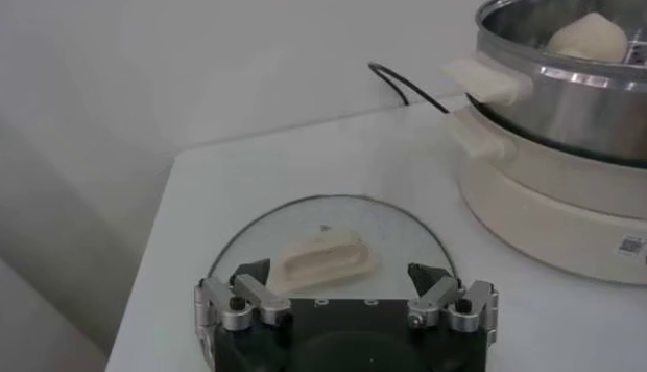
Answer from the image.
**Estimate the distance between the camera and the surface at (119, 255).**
Approximately 75.8 cm.

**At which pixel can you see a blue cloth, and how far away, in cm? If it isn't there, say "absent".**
absent

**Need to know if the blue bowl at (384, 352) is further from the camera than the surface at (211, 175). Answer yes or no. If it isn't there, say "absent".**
absent

